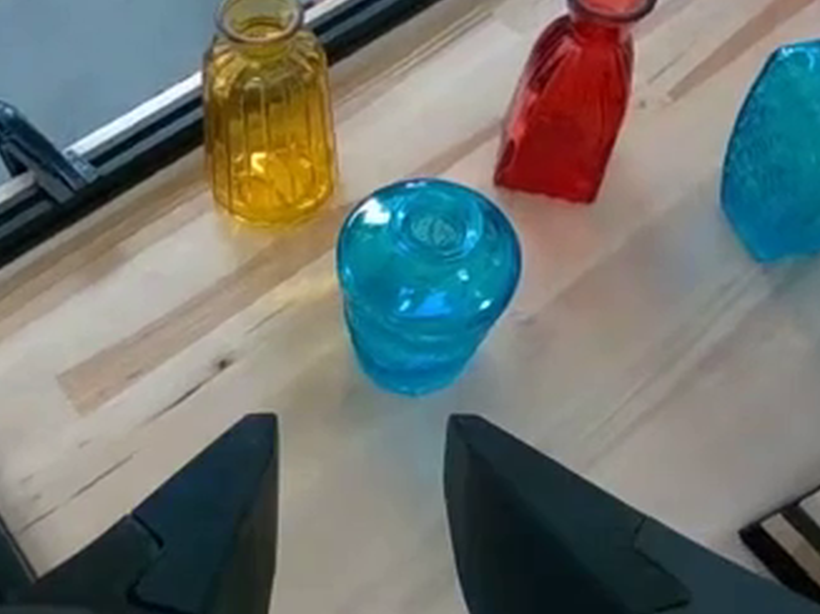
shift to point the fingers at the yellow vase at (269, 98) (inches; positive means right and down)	-0.9, -0.9
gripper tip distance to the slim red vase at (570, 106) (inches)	11.9
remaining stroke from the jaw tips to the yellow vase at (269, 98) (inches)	10.1
